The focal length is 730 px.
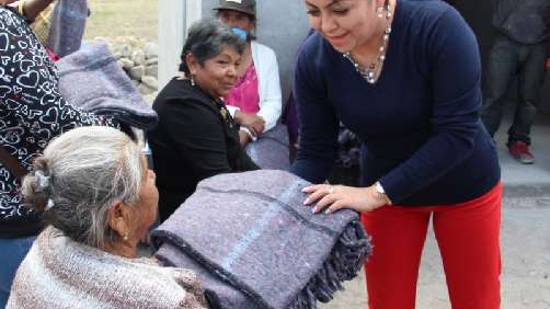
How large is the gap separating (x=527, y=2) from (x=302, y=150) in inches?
169

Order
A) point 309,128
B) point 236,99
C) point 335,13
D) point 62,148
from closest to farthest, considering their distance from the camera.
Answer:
point 62,148
point 335,13
point 309,128
point 236,99

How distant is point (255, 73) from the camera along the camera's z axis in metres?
4.71

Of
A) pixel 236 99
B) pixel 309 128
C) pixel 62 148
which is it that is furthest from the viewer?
pixel 236 99

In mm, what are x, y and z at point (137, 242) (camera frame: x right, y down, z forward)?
(-382, 245, 2028)

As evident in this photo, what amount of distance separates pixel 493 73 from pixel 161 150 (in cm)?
398

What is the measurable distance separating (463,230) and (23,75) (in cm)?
159

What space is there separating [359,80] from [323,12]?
33cm

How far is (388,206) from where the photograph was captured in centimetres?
272

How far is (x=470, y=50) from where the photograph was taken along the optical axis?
7.57 ft

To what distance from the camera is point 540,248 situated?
5.07 metres

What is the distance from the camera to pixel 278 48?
5.11 metres

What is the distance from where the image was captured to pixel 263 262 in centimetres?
196

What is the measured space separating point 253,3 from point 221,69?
1.52 meters

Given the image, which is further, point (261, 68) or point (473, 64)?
point (261, 68)

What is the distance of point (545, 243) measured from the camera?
5.14m

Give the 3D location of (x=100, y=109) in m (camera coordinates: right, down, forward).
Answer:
(-0.64, -0.17, 2.65)

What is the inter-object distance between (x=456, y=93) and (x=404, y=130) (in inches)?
9.7

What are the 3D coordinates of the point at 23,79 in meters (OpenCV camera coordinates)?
(-0.76, -0.23, 2.19)

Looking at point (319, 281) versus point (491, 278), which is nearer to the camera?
point (319, 281)

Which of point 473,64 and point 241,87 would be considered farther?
point 241,87

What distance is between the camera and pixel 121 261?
5.93ft

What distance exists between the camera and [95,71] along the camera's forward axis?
2840 millimetres
